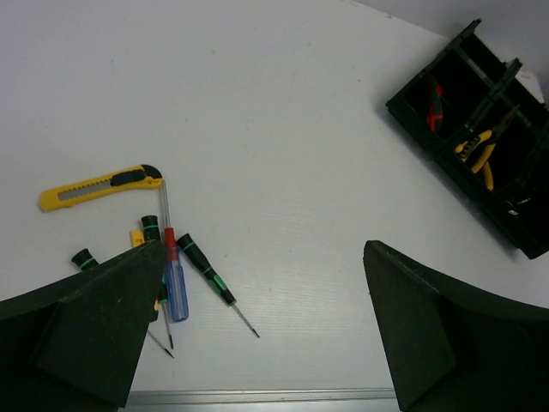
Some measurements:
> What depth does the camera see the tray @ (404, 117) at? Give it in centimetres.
55.7 centimeters
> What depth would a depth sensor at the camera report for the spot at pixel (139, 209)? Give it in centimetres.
38.4 centimeters
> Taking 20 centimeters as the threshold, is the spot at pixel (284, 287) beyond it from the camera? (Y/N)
Y
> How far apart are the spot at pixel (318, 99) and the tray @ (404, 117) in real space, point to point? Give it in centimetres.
14.9 centimeters
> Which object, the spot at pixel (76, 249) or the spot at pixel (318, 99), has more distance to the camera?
the spot at pixel (318, 99)
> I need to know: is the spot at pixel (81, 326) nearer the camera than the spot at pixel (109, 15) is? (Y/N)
Y
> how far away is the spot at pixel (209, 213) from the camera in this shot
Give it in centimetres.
41.2 centimeters
